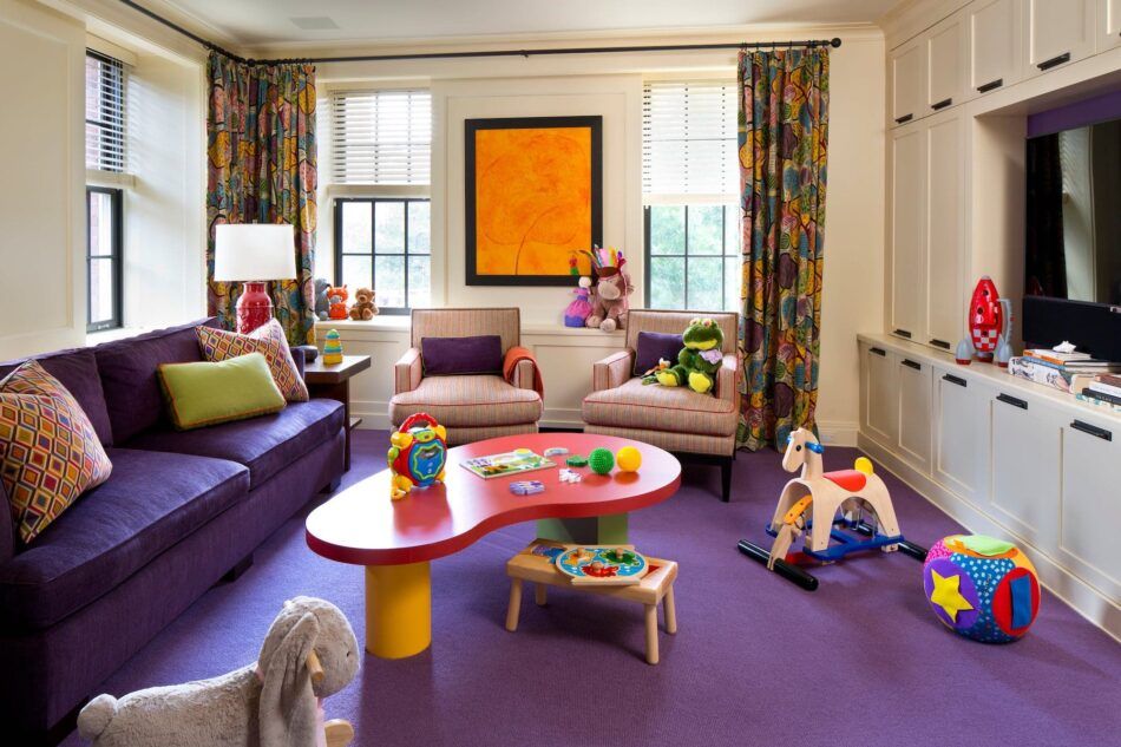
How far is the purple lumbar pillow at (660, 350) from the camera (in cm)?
464.8
